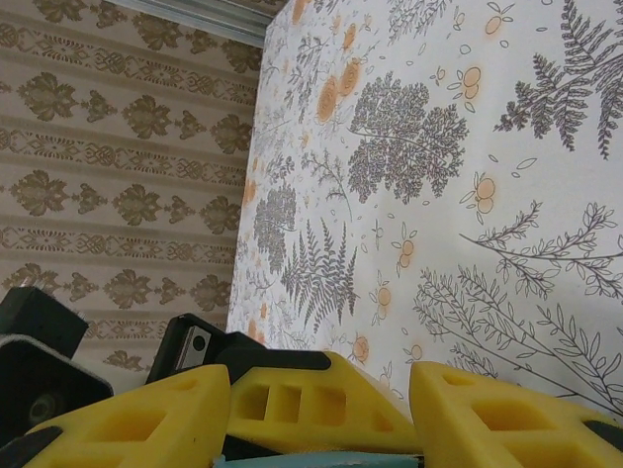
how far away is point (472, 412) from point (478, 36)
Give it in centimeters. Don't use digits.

Nineteen centimetres

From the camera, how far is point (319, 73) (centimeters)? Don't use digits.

Thirty-eight centimetres

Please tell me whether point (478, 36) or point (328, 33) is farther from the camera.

Point (328, 33)

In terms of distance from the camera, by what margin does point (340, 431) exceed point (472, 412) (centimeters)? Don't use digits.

Four centimetres

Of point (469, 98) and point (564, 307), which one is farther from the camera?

Point (469, 98)

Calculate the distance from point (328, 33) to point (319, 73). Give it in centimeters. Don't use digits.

Four centimetres

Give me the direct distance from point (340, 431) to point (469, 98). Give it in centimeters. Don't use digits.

Seventeen centimetres

